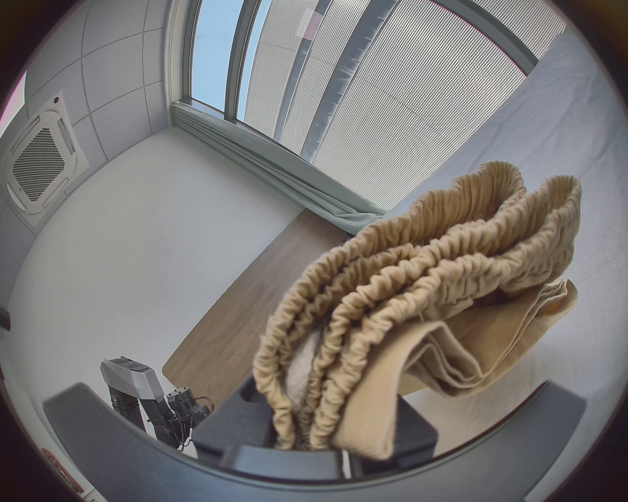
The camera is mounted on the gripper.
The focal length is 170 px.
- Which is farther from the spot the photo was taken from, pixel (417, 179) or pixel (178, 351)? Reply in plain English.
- Pixel (417, 179), it's more distant.
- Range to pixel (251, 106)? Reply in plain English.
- Estimated at 1054 mm.
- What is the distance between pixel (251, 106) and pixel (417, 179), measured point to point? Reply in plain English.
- About 1348 mm apart.
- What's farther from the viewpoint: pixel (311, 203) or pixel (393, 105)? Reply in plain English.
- Pixel (311, 203) is farther.
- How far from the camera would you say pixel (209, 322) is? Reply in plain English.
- Around 784 mm.
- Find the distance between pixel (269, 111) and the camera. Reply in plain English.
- 1023 mm from the camera.
